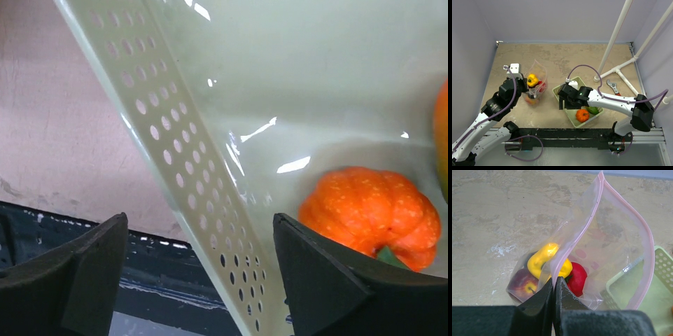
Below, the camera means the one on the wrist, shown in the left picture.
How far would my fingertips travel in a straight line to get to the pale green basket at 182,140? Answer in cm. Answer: 5.9
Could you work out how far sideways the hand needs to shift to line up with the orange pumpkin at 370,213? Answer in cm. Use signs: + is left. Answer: -9.5
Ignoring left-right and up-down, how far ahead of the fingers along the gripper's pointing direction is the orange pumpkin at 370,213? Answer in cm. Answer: 1.6
